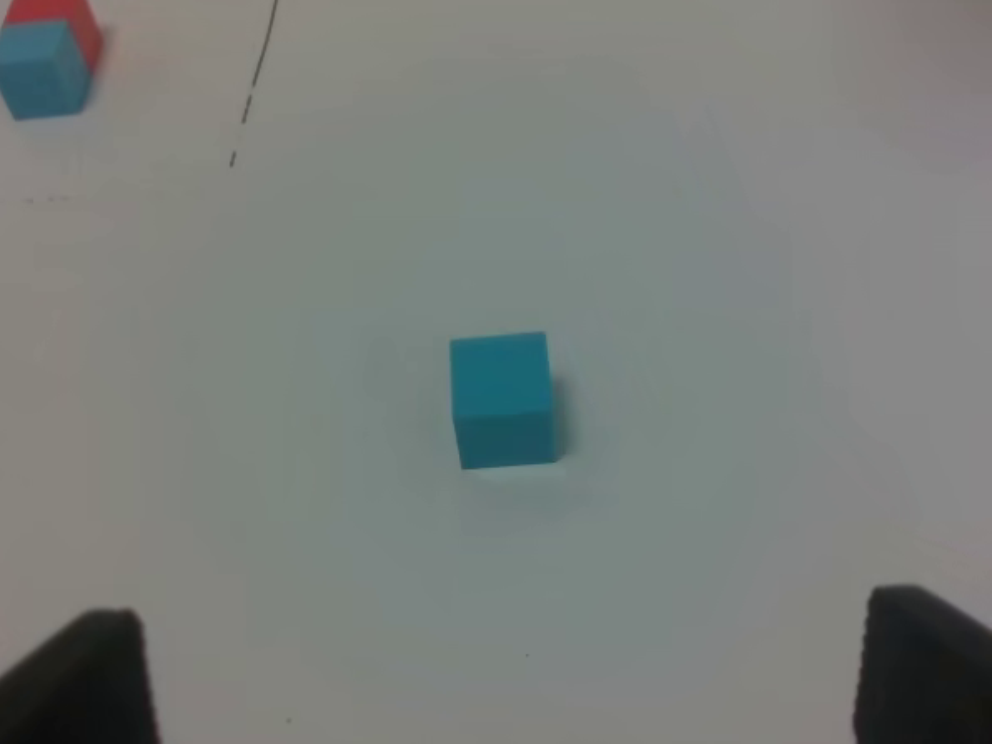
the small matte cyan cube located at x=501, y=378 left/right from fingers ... 22 mm right
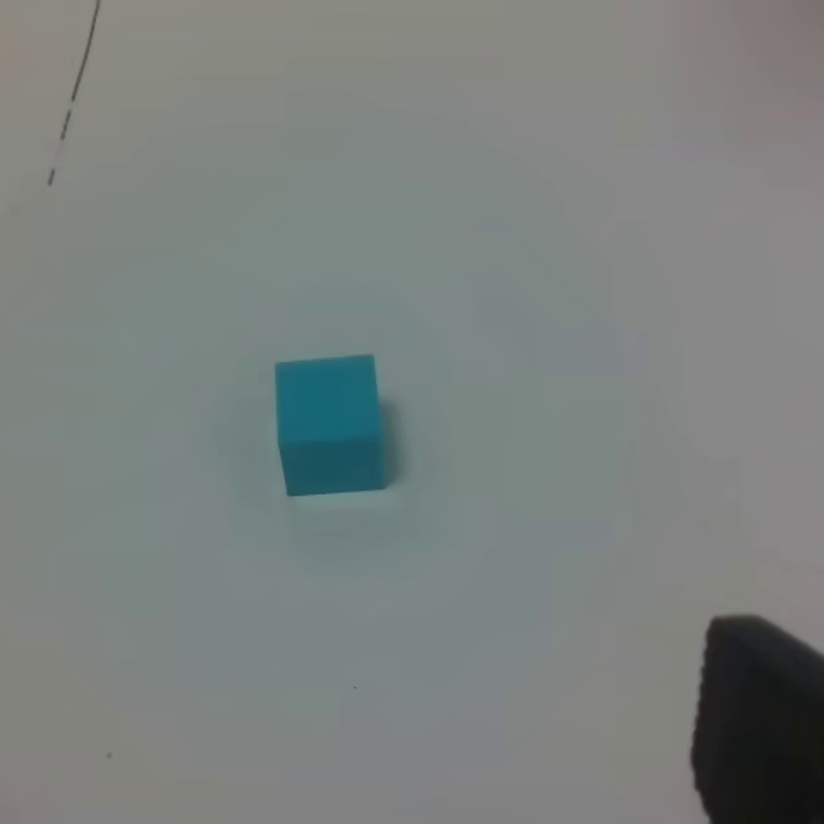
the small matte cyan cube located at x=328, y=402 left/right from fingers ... 22 mm right
